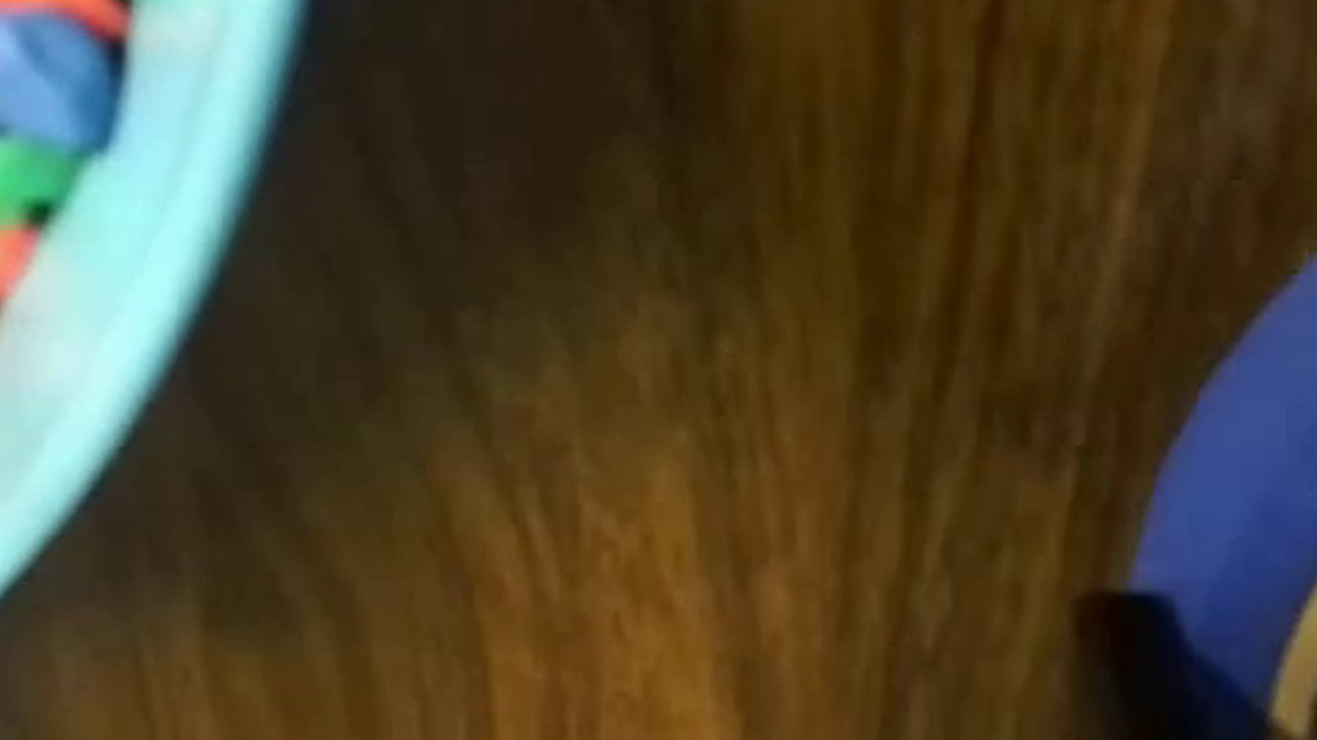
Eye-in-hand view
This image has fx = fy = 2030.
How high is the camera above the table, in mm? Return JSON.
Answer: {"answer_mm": 176}
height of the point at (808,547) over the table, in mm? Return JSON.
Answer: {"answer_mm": 0}
